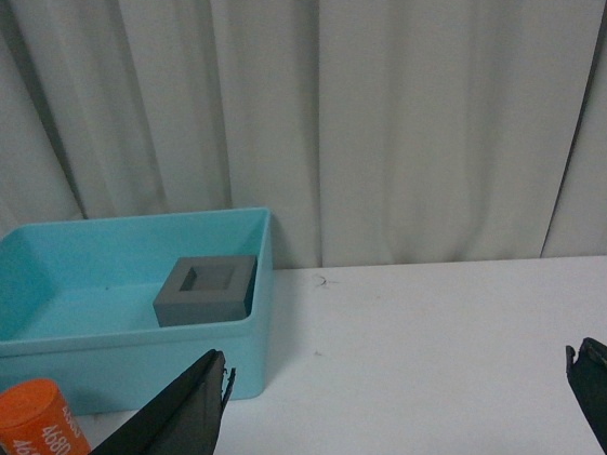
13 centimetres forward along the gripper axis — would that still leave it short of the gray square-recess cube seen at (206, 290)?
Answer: yes
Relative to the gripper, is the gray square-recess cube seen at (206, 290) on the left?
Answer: yes
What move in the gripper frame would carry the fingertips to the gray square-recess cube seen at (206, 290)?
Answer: 15.8 centimetres left / 18.8 centimetres down / 30.0 centimetres forward
